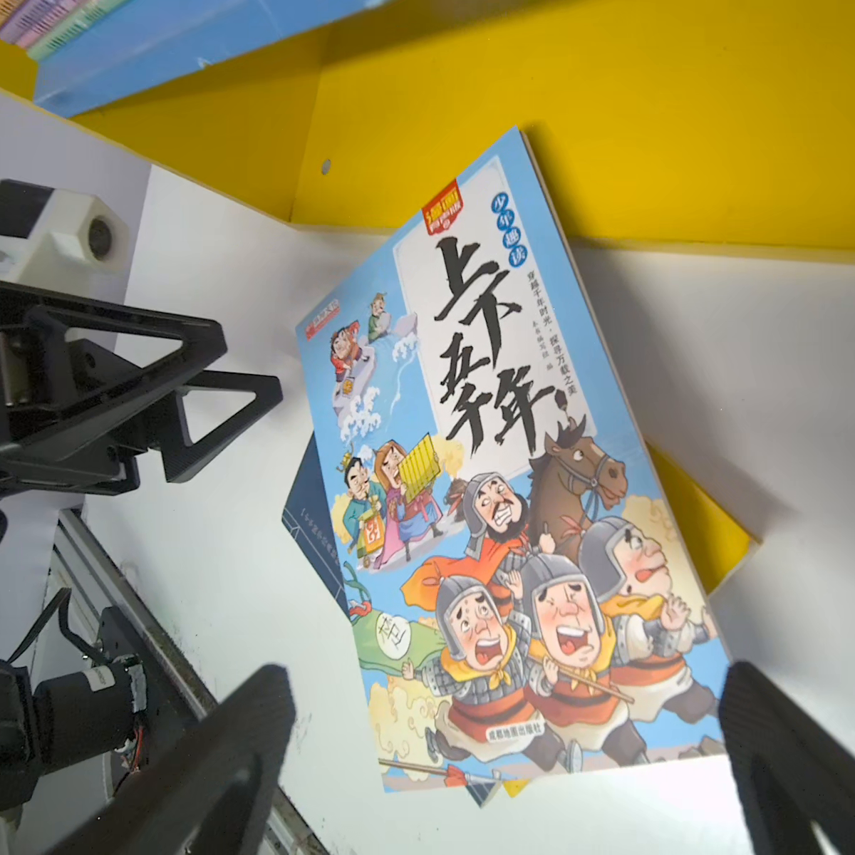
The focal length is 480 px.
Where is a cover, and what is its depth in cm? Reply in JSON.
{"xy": [544, 657], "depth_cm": 18.2}
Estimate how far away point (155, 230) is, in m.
0.518
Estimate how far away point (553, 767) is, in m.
0.177
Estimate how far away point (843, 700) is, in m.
0.150
